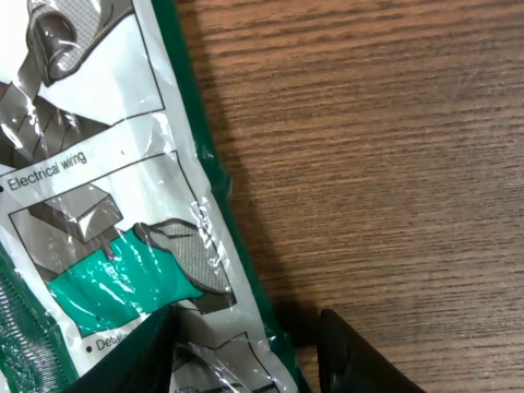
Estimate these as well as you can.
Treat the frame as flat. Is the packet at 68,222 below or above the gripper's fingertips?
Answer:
above
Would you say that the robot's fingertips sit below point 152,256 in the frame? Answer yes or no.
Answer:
yes
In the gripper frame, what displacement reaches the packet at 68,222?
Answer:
4.5 centimetres left / 2.7 centimetres up / 0.7 centimetres forward
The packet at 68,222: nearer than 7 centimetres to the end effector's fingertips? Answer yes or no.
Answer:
yes
